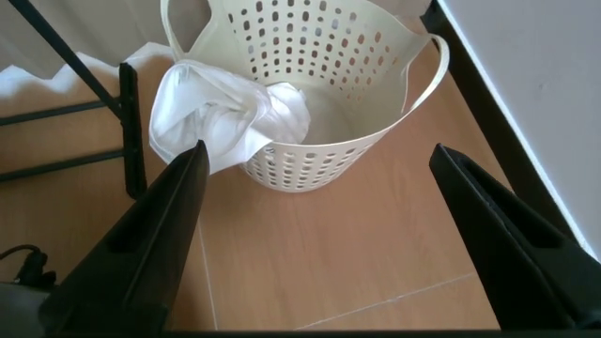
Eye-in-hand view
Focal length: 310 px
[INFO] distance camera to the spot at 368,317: 687 mm.
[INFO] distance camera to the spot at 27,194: 745 mm.
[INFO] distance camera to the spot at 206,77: 483 mm.
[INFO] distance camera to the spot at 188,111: 474 mm.
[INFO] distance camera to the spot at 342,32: 698 mm.
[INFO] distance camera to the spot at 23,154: 785 mm.
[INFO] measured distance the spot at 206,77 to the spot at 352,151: 270 mm.
